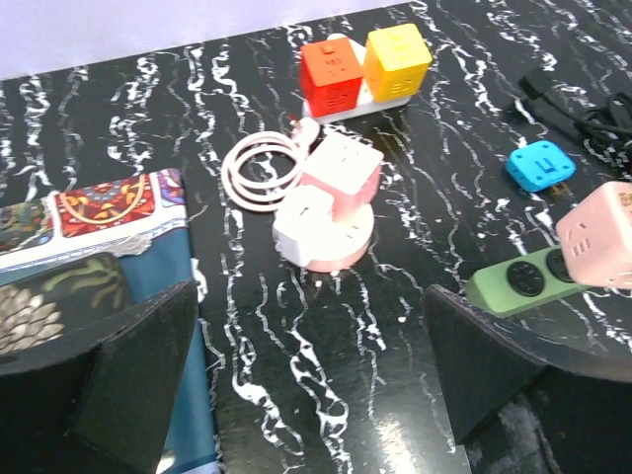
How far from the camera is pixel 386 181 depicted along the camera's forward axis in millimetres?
461

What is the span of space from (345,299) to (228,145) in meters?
0.25

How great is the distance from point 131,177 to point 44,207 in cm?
10.1

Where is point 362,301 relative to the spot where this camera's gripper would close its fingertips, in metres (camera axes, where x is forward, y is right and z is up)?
(0.238, 0.048, -0.042)

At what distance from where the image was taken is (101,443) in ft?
0.27

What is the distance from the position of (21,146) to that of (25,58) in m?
0.15

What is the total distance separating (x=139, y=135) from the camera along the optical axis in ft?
1.64

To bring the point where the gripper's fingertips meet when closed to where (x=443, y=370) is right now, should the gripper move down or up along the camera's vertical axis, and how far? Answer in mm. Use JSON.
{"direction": "down", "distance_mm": 24}

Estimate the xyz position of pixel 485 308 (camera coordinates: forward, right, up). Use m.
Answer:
(0.363, 0.159, -0.064)

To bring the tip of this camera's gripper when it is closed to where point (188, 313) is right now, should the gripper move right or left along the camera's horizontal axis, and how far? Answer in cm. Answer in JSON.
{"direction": "left", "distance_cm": 4.4}

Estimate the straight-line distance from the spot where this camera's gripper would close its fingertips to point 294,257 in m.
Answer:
0.21

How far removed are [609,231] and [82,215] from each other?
19.42 inches

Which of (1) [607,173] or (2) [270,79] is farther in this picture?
(2) [270,79]

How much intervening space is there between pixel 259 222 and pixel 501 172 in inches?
11.73

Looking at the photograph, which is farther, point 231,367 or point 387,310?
point 387,310

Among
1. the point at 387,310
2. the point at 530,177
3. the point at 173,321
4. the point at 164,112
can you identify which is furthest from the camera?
the point at 164,112

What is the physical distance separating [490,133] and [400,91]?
13.2 cm

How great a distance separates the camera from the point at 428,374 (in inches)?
13.88

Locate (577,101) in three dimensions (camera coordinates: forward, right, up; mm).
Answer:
(528, 361, 193)

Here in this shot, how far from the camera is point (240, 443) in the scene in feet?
1.07

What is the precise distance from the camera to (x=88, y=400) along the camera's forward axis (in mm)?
75

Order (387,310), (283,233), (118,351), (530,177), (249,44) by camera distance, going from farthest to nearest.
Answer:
1. (249,44)
2. (530,177)
3. (387,310)
4. (283,233)
5. (118,351)

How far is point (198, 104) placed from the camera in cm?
52.8

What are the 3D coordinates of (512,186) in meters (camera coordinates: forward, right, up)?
(0.457, 0.232, 0.065)

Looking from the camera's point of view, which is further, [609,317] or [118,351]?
[609,317]

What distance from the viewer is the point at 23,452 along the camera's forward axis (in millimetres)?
62

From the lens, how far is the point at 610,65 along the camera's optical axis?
0.56 metres
